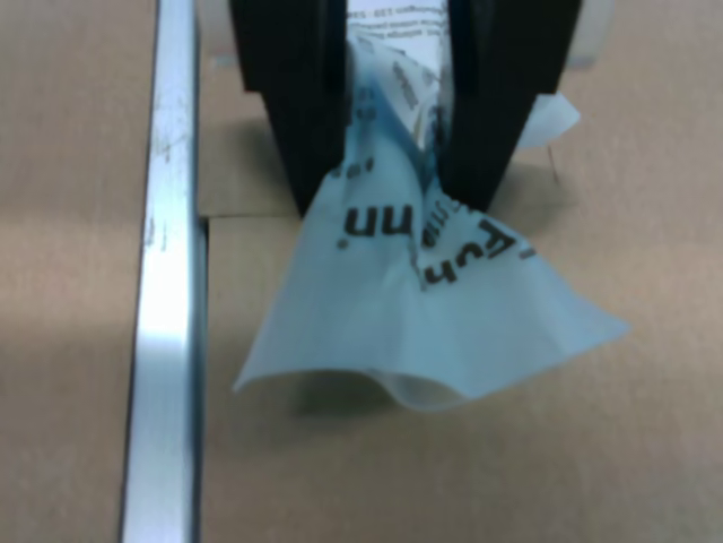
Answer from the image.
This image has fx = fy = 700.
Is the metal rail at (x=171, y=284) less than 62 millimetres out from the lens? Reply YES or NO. NO
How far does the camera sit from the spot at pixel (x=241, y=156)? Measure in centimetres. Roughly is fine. 14 centimetres
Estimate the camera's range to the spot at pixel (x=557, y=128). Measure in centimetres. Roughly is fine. 15 centimetres
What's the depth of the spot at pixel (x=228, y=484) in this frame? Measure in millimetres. 113 millimetres
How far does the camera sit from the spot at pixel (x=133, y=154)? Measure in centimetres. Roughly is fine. 14 centimetres
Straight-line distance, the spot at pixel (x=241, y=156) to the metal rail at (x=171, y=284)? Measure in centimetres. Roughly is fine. 3 centimetres
